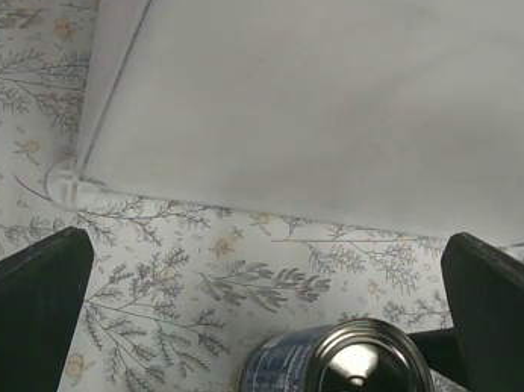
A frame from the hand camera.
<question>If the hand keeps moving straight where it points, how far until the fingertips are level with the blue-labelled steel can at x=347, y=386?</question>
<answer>3.6 cm</answer>
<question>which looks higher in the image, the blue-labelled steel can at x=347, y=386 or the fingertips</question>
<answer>the fingertips</answer>
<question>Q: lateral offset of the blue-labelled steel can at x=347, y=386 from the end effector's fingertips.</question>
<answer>4.4 cm right</answer>
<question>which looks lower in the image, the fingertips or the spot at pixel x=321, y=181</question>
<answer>the fingertips</answer>
